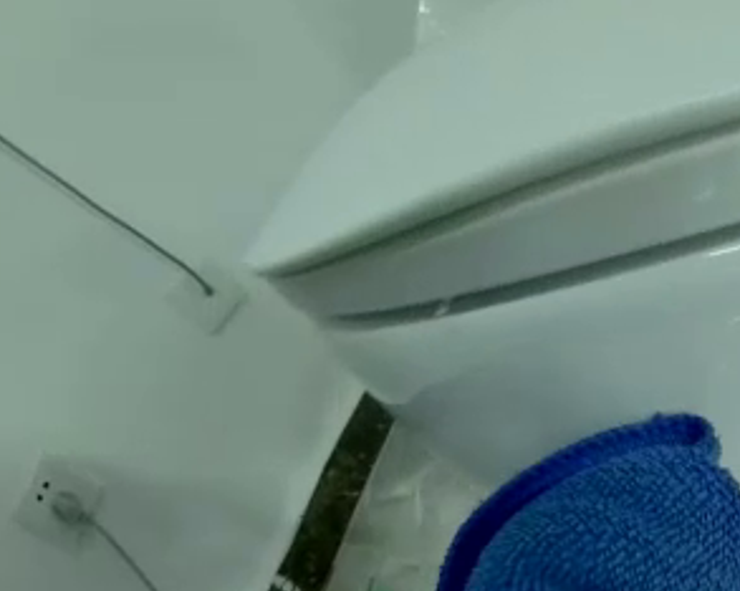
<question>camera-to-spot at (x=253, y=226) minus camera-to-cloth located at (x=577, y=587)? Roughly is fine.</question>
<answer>25 in</answer>
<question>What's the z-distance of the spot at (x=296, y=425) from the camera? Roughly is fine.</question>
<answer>24 in</answer>
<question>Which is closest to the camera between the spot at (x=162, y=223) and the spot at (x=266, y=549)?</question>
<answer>The spot at (x=266, y=549)</answer>
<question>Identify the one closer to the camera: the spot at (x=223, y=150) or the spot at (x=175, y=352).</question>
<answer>The spot at (x=175, y=352)</answer>
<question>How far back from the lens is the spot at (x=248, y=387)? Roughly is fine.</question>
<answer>23 in</answer>
